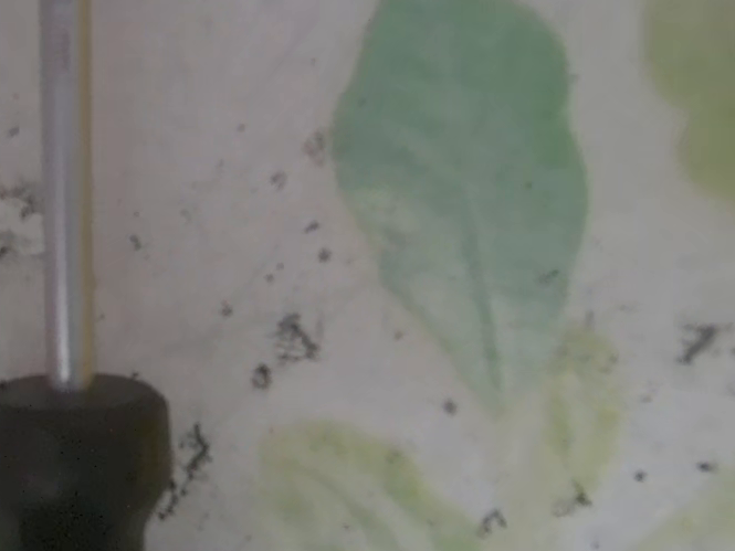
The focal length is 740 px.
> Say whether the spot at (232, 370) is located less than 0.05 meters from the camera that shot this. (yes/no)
no
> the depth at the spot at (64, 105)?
0.080 meters
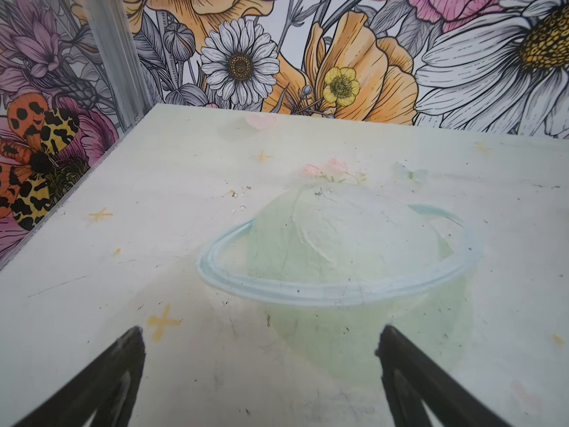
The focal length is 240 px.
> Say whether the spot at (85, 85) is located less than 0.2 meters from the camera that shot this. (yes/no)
no
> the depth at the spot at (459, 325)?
0.201 meters
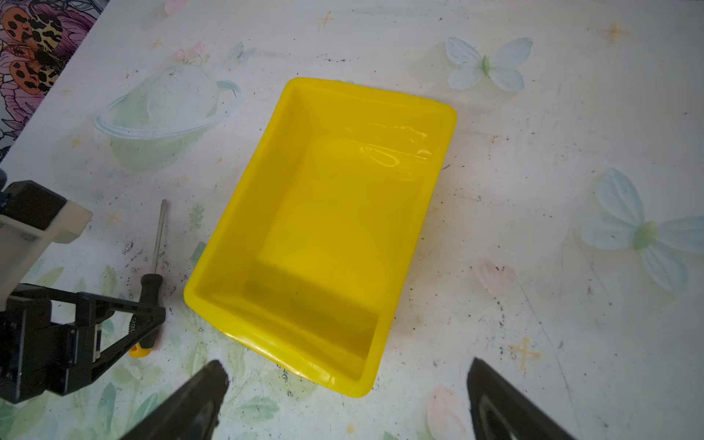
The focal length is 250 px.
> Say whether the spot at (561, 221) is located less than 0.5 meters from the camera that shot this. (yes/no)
yes
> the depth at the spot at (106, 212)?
0.367 meters
